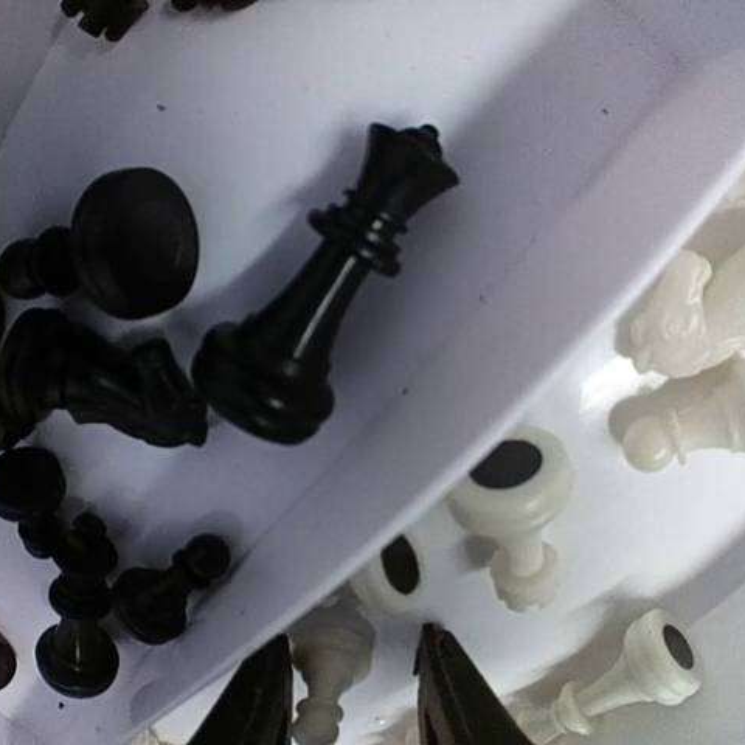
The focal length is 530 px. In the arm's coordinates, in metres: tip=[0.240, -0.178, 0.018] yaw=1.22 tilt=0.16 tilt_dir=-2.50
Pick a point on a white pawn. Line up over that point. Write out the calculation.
White pawn: pixel (744, 418)
Where the gripper would land: (355, 657)
Error right in the image ~ 0.055 m
Error up in the image ~ 0.055 m
Image right, in the arm's axes = (cos(yaw), sin(yaw)) = (cos(1.22), sin(1.22)) = (0.344, 0.939)
Image up, in the arm's axes = (-sin(yaw), cos(yaw)) = (-0.939, 0.344)
Move = error right * image right + error up * image up = 0.055 * (0.344, 0.939) + 0.055 * (-0.939, 0.344) = (-0.033, 0.071) m
New position = tip + move = (0.240, -0.178) + (-0.033, 0.071) = (0.207, -0.107) m
Distance to move = sqrt((-0.033)**2 + 0.071**2) = 0.078 m
Lined up to begin with (within 0.02 m)? 0.078 >= 0.02, so no
